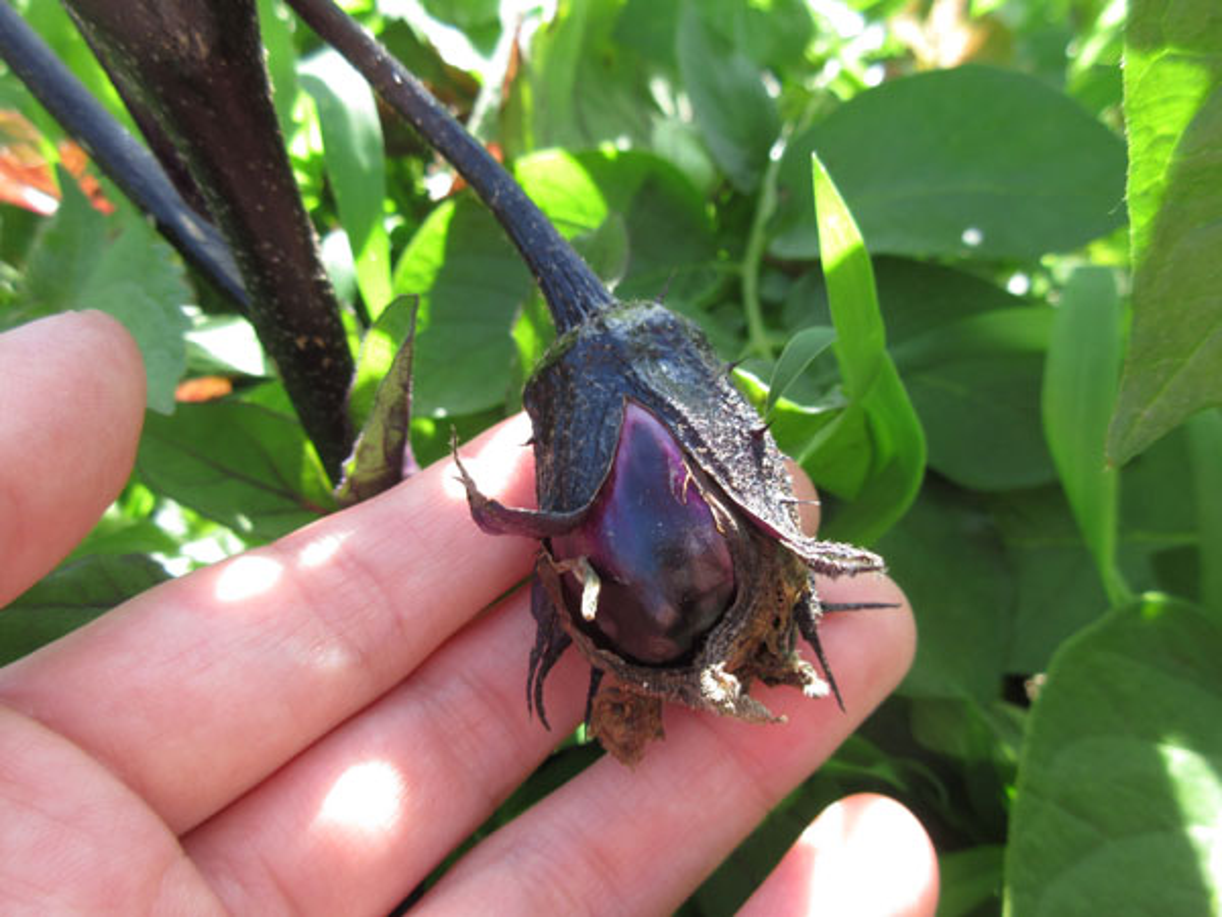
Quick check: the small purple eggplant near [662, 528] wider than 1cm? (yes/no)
yes
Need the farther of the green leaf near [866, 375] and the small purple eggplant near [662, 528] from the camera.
The farther one is the green leaf.
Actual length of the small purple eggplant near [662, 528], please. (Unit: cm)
Estimated 4.9cm.
